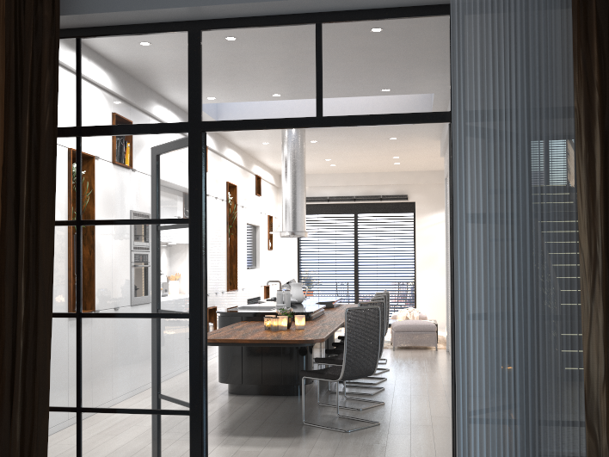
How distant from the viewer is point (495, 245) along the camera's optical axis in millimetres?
3651

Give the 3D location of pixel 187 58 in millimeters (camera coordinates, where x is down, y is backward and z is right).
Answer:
(-923, -4163, -641)

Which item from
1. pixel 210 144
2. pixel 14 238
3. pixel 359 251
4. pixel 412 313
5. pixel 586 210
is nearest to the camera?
pixel 586 210

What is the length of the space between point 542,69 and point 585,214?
28.3 inches

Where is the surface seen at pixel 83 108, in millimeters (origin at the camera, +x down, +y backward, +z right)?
(-667, -4235, -1232)

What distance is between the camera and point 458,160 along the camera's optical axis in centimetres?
367

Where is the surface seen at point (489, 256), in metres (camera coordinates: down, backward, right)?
(0.13, -3.65, 0.87)

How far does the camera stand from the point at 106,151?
4204mm

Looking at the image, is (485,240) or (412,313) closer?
(485,240)

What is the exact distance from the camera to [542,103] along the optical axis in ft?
11.9

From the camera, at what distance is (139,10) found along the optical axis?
3987 mm

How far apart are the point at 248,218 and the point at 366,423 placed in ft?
24.9

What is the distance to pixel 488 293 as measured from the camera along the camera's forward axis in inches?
142

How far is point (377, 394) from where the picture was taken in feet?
26.3

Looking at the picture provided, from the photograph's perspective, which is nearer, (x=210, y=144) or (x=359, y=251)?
(x=210, y=144)

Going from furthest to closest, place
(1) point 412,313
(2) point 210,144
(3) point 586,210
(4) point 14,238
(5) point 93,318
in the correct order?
1. (1) point 412,313
2. (2) point 210,144
3. (5) point 93,318
4. (4) point 14,238
5. (3) point 586,210

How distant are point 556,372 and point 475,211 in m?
0.84

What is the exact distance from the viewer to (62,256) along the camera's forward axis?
422 cm

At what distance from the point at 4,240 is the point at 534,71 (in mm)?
2781

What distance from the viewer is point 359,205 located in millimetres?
16699

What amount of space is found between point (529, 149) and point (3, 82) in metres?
2.71

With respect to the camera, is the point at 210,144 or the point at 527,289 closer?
the point at 527,289

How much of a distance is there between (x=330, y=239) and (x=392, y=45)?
12.9 meters
